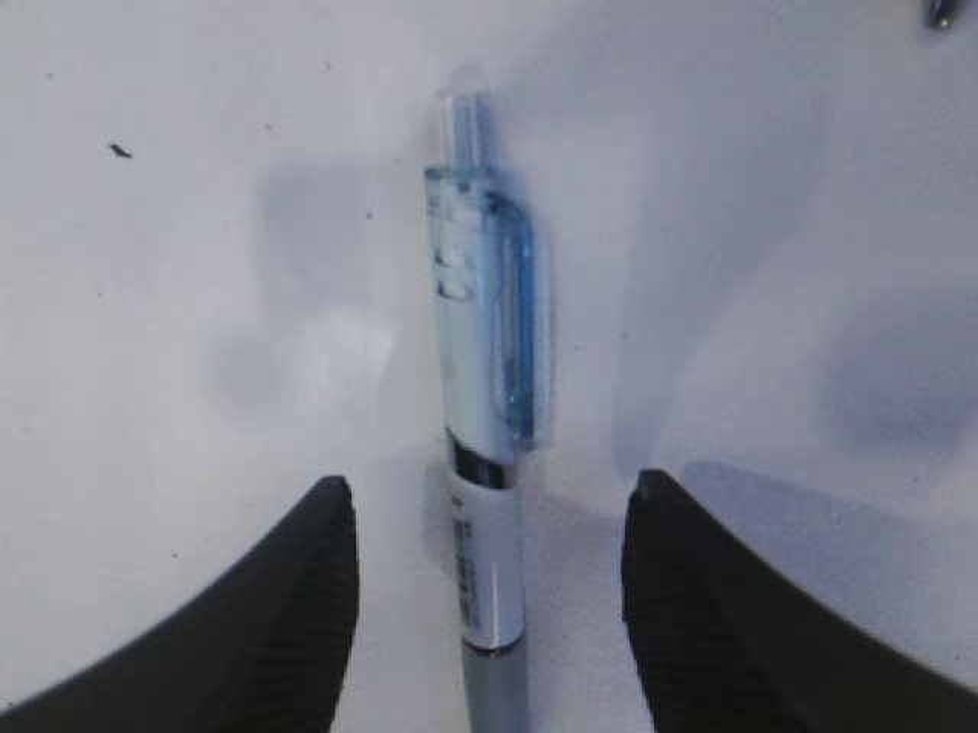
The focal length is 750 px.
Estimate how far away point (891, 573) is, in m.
0.129
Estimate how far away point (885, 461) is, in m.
0.123
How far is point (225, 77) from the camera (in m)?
0.119
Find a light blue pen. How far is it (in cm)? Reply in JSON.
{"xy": [480, 235], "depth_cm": 11.2}
